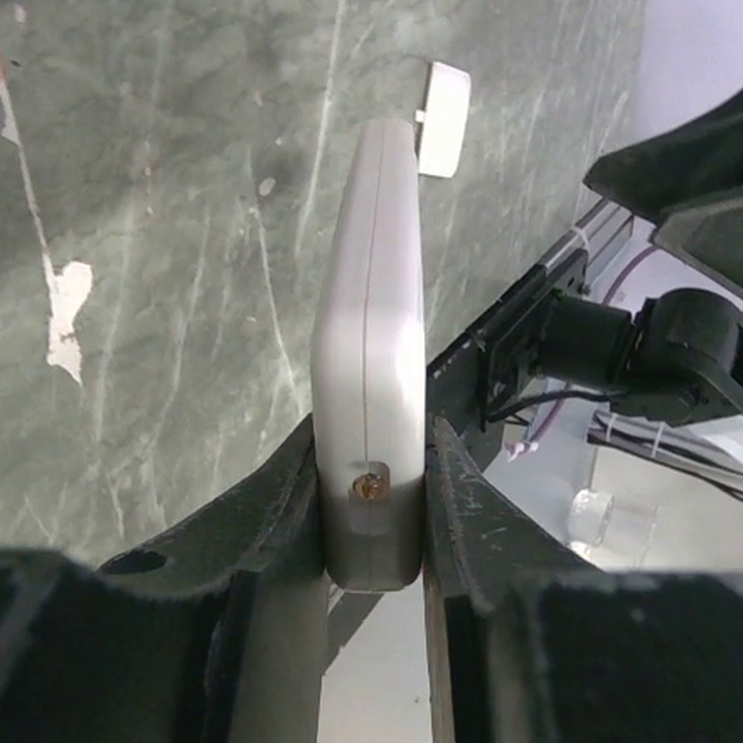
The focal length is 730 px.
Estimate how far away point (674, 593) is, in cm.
3.3
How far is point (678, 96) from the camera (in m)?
0.692
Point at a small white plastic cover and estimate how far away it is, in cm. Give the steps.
Pixel: (368, 347)
Opposite edges: (312, 355), (423, 355)
Size in pixels = 423 - 312 = 111 px
Real size ≈ 1.5 cm
Distance from the camera = focal length · real size / size in pixels = 730 · 1.5 / 111 = 9.9 cm
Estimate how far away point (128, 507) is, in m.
0.227
